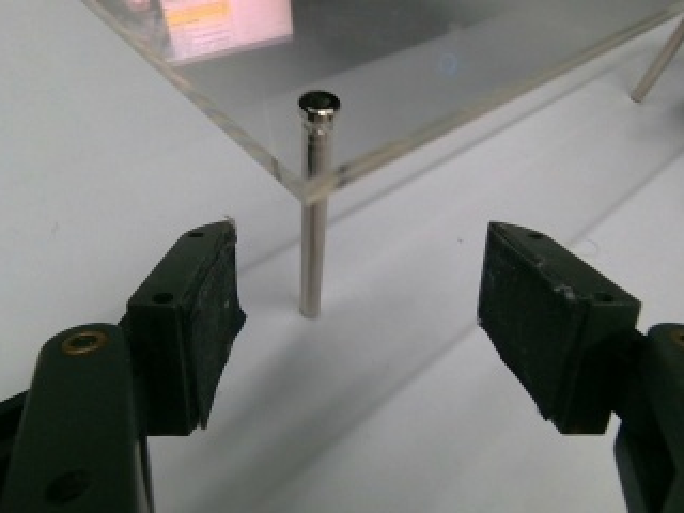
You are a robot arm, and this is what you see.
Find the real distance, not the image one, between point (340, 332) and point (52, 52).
15.4 centimeters
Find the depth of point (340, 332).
13.7 centimeters
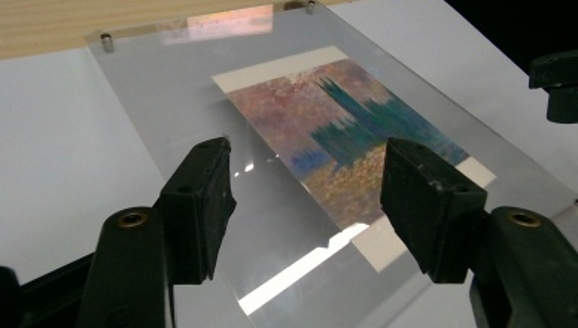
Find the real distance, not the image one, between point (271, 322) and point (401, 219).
13.1 centimeters
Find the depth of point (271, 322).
19.3 centimeters
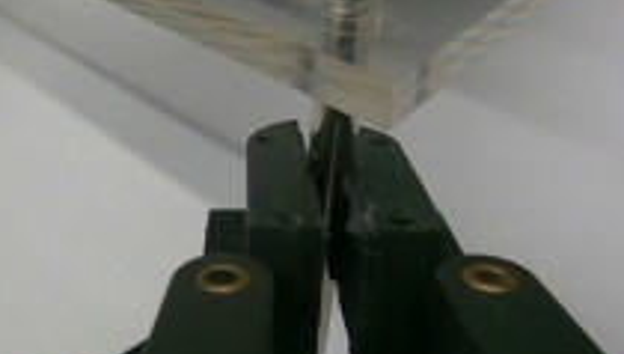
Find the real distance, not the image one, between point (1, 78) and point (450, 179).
16.1 centimeters
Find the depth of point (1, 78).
22.5 centimeters
